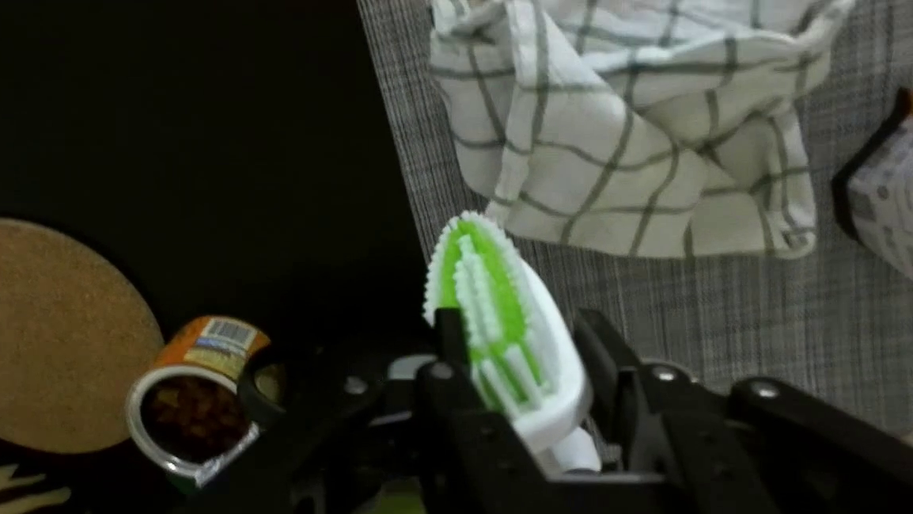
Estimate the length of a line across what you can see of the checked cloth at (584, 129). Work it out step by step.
True size ≈ 19.0 cm
Edge pixels: (452, 129), (801, 129)
Apparent size = 801 - 452 = 349 px
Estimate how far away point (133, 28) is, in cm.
31.8
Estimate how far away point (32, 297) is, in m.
0.386
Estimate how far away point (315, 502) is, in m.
0.103
